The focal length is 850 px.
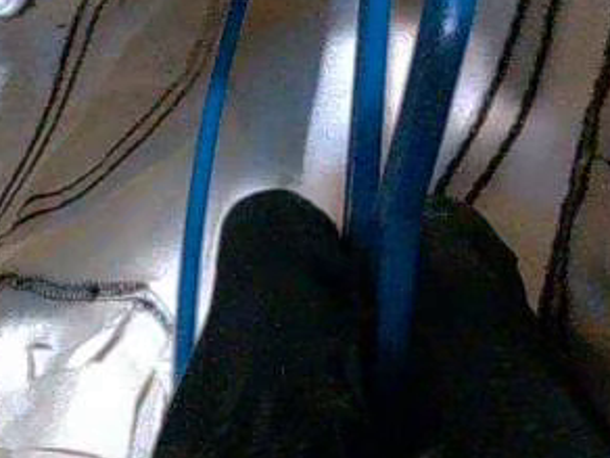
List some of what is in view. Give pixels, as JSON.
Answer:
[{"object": "thin blue plastic hanger", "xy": [425, 76]}]

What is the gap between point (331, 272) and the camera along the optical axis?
2.94 inches

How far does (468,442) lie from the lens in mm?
62

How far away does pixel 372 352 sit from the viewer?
7.0cm

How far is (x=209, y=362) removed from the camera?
0.066 metres

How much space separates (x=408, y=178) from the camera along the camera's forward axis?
71 millimetres

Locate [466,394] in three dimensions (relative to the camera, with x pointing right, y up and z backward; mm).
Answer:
(12, -12, -65)

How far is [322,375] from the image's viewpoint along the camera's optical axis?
0.064 m

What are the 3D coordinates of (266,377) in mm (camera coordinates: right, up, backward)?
(-3, -11, -63)

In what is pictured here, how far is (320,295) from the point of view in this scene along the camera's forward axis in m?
0.071

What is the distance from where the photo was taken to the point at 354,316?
0.233ft
